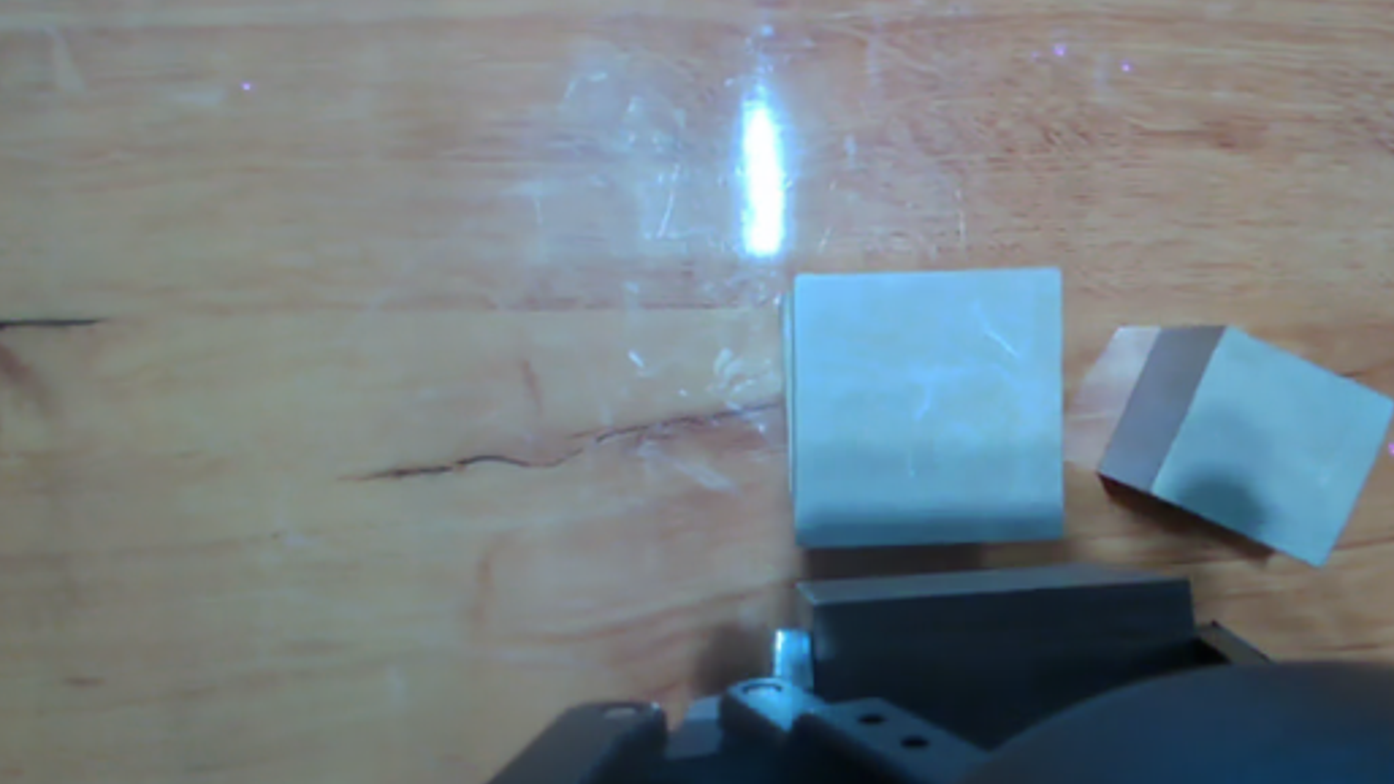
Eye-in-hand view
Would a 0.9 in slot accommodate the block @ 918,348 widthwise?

no

